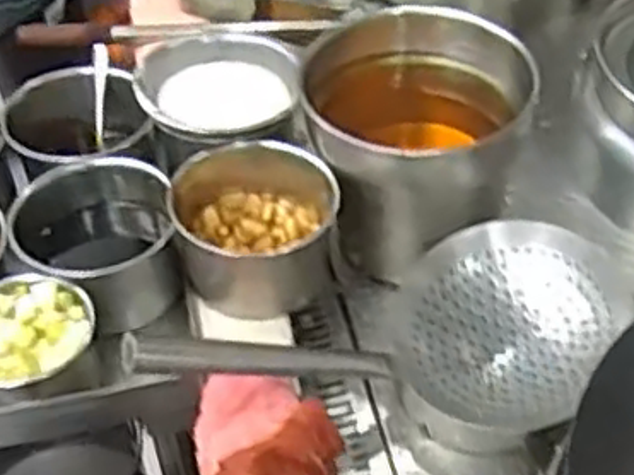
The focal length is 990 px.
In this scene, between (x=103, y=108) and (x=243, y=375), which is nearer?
(x=243, y=375)

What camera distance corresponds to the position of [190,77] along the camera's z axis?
110.0 cm

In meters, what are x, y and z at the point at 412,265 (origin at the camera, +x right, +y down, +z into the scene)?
(0.100, 0.029, 1.028)

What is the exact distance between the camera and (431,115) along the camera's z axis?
1.111m

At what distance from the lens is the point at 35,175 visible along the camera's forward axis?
1.011m

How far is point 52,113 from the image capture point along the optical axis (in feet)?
3.715

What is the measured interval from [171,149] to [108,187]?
0.092 metres

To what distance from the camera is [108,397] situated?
2.930 feet

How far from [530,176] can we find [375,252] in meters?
0.284

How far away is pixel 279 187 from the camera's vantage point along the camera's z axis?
102.0 cm

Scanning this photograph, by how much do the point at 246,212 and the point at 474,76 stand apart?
285 mm

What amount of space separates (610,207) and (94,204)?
0.594 metres

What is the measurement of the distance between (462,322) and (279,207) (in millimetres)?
219

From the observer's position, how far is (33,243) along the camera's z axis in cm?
100.6

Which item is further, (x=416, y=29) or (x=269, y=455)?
(x=416, y=29)

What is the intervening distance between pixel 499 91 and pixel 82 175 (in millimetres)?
442

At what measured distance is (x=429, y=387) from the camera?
3.112 ft

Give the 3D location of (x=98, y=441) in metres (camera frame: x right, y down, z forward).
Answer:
(-0.308, 0.289, 1.431)

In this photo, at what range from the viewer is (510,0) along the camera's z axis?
144.4 cm

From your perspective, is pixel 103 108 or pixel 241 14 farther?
pixel 241 14

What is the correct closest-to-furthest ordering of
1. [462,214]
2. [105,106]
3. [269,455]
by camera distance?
[269,455] < [462,214] < [105,106]

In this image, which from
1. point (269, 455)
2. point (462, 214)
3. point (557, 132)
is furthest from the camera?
point (557, 132)

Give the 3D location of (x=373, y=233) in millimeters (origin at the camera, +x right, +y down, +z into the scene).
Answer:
(58, -4, 1022)
